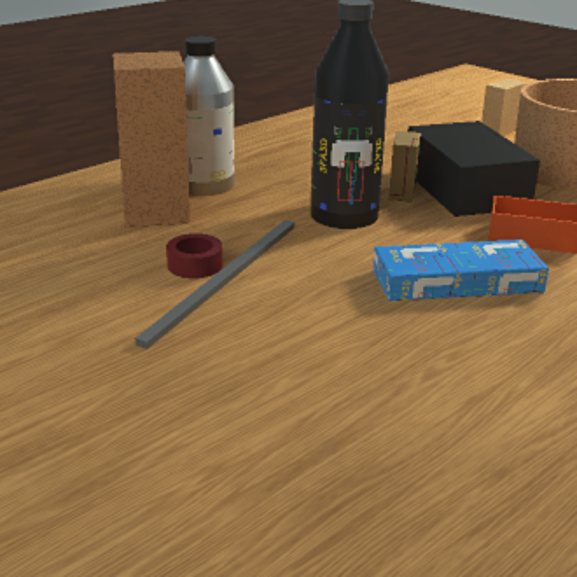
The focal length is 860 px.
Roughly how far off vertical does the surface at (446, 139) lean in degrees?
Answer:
Approximately 90 deg.
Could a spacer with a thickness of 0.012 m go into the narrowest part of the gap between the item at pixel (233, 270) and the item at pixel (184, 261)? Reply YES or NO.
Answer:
NO.
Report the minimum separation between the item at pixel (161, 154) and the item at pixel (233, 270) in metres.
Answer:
Approximately 0.080 m.
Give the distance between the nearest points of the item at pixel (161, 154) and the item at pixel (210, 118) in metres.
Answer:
Approximately 0.013 m.
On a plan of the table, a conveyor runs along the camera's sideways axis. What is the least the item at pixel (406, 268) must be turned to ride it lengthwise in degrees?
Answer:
Approximately 9 deg.
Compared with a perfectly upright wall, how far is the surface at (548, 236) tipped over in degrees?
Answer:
Approximately 0 deg.
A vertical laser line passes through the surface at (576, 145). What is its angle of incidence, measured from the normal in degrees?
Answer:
Approximately 89 deg.
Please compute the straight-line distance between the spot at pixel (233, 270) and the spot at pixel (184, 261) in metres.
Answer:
Approximately 0.041 m.
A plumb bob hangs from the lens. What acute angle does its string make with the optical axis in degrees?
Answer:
Approximately 61 deg.
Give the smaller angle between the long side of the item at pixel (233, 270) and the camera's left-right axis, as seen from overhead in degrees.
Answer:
Approximately 63 deg.
